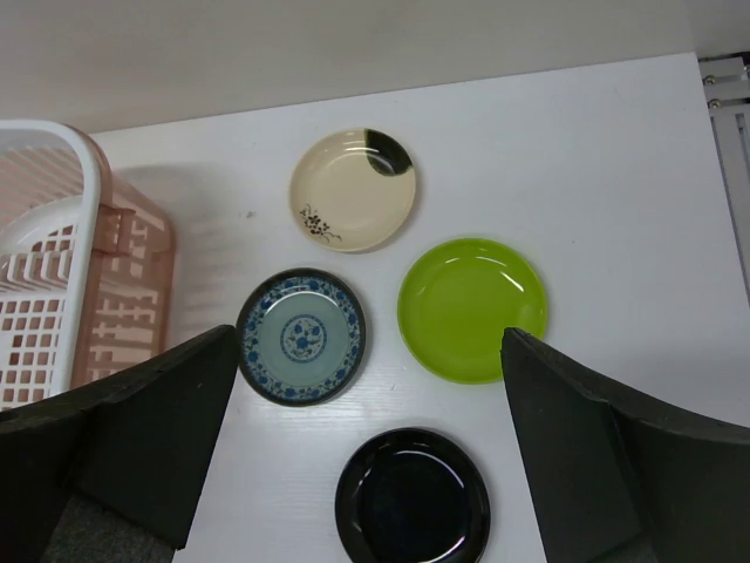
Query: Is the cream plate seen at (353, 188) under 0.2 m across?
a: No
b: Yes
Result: b
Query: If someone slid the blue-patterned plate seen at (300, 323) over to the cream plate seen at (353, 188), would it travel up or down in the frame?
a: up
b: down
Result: a
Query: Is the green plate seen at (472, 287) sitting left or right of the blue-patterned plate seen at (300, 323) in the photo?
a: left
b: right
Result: b
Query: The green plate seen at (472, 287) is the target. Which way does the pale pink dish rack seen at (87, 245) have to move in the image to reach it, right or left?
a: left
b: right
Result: b
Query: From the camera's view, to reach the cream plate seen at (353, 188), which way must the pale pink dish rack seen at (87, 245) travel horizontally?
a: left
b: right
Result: b
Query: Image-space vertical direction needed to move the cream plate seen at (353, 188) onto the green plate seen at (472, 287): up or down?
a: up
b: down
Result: b
